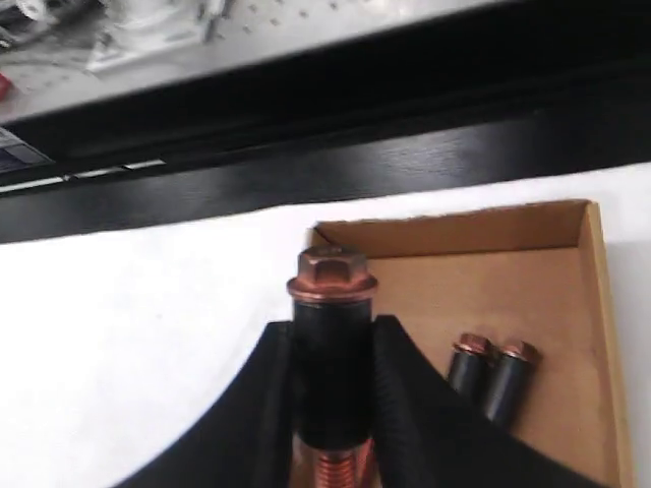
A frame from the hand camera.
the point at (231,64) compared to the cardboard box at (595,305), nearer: cardboard box at (595,305)
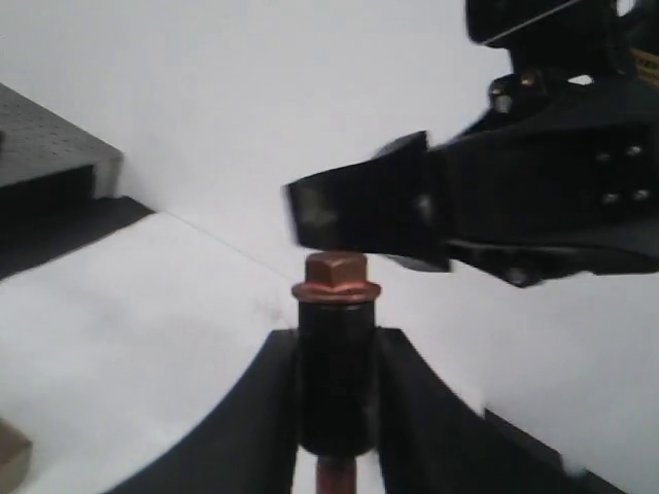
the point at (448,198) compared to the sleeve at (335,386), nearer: sleeve at (335,386)
